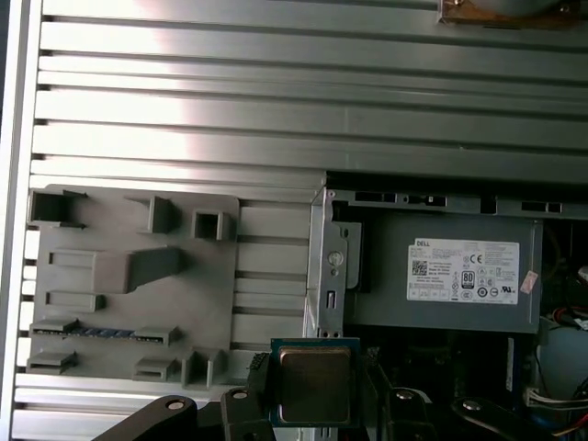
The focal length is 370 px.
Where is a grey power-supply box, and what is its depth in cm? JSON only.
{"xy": [447, 271], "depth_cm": 25.0}
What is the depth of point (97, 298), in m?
0.390
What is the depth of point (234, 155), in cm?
41.1
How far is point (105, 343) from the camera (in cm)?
39.7
